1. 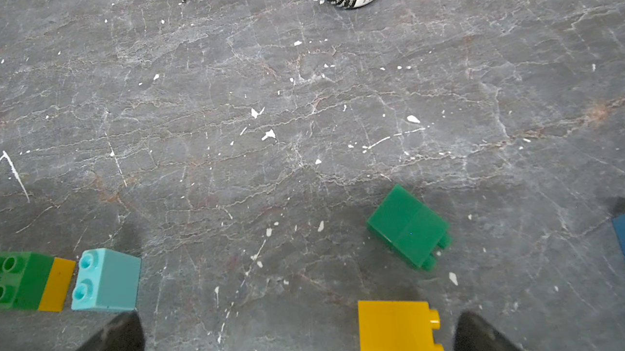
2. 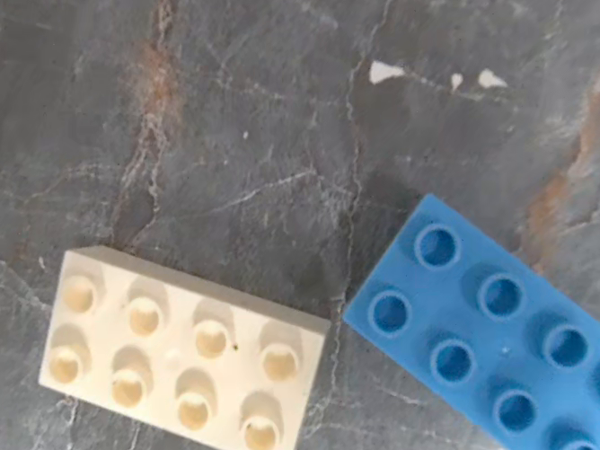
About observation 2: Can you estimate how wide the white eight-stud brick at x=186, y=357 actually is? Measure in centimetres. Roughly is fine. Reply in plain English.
Best guess: 3 cm.

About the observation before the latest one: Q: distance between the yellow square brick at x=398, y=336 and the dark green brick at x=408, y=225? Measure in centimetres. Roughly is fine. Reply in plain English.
That's roughly 6 cm.

